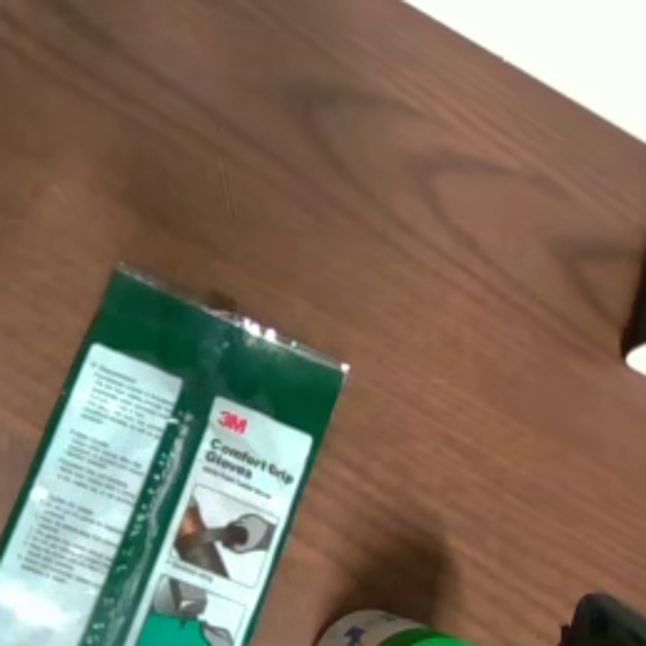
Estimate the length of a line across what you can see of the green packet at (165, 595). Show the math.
Actual size ≈ 13.5 cm
Endpoints: (6, 529), (252, 632)
Size in pixels = √((252 − 6)² + (632 − 529)²) = 267 px
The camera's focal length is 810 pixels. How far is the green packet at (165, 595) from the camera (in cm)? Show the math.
Depth = focal length × actual size / size in pixels = 810 × 13.5 / 267 = 41.0 cm
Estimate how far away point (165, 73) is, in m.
0.47
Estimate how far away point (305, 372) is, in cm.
45.3
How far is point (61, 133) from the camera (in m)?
0.44
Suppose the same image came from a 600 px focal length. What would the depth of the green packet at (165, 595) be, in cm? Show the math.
Depth = focal length × actual size / size in pixels = 600 × 13.5 / 267 = 30.3 cm
